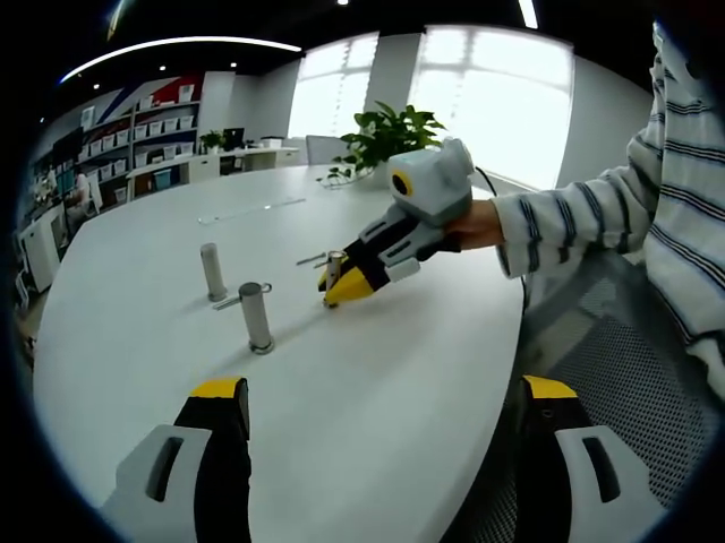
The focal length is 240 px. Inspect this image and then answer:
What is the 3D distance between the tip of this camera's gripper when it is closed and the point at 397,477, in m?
0.082

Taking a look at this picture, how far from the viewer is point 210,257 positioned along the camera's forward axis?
0.684 ft

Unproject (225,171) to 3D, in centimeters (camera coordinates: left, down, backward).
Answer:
(245.0, -169.3, -300.0)

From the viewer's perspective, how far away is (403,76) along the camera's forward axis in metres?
2.070

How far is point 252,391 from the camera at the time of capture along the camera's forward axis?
15.8 cm

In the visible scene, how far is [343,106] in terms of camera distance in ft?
9.171

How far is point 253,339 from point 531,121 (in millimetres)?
2677

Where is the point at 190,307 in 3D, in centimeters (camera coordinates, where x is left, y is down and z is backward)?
(21.9, 3.6, -21.4)

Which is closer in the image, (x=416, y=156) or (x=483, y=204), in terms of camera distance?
(x=416, y=156)

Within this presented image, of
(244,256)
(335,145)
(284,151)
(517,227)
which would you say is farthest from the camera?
(284,151)

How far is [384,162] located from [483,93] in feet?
6.797

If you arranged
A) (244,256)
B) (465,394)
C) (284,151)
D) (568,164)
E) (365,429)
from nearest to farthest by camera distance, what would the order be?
(365,429) < (465,394) < (244,256) < (568,164) < (284,151)

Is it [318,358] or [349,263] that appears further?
[349,263]

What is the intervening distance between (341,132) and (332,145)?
2010 millimetres

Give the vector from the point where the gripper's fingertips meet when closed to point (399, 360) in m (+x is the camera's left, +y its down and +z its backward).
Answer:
(-0.017, 0.021, -0.102)

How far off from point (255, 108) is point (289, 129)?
63.22 inches

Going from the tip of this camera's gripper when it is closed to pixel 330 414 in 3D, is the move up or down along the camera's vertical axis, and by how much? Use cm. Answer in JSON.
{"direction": "down", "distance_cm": 4.7}

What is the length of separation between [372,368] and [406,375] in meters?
0.032

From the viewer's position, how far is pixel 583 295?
224 mm

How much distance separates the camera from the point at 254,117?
3.938m

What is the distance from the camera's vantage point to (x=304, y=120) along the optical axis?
3289 millimetres

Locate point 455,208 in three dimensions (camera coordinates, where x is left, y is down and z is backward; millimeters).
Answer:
(-75, -65, -215)

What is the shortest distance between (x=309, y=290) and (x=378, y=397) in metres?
0.160

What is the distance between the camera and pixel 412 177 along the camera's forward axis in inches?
7.80

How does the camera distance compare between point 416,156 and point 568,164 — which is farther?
point 568,164

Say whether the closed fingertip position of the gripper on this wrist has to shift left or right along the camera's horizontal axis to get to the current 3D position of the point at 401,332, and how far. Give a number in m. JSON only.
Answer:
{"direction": "right", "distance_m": 0.022}

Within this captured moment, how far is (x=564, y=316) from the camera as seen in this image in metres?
0.247
